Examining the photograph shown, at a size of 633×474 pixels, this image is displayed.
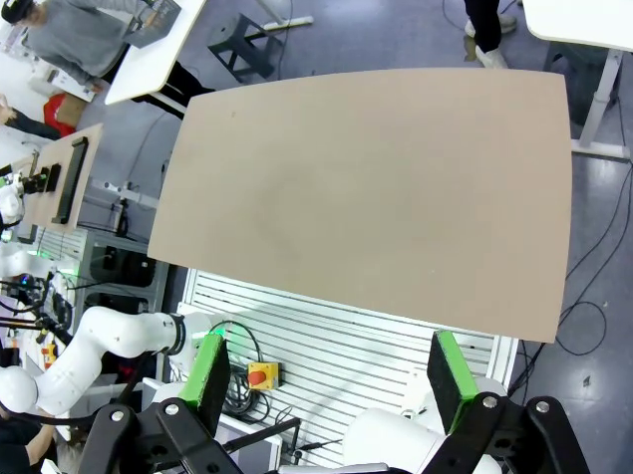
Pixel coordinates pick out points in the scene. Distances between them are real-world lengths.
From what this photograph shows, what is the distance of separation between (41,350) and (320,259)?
2.076 meters

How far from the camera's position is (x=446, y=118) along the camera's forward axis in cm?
75.9

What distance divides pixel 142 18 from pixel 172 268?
167.5 cm

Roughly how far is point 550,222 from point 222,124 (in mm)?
964

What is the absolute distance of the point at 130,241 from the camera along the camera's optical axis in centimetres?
204.5

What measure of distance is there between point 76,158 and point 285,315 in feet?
4.949

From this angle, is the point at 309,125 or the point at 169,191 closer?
the point at 309,125

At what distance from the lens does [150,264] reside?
235.4cm

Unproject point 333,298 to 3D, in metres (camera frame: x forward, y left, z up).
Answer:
(0.800, -0.038, -0.137)

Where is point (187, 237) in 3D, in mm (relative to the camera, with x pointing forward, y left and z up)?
(1060, 395, -1)

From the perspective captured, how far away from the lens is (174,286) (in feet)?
7.854

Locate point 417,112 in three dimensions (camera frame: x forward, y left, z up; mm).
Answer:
(795, -237, 296)

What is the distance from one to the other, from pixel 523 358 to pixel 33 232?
4416 mm

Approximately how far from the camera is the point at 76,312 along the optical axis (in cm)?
168.3

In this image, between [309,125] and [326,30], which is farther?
[326,30]

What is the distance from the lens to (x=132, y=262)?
233.6 centimetres

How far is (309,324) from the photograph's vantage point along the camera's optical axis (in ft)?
3.172

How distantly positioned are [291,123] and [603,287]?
4.552ft

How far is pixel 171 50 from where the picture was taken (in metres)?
1.405

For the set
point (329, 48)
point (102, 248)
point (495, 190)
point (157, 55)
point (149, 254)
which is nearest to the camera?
point (495, 190)

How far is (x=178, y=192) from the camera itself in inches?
44.39

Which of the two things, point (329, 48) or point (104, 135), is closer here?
point (329, 48)

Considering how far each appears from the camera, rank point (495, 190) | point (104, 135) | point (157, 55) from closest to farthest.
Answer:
point (495, 190) < point (157, 55) < point (104, 135)
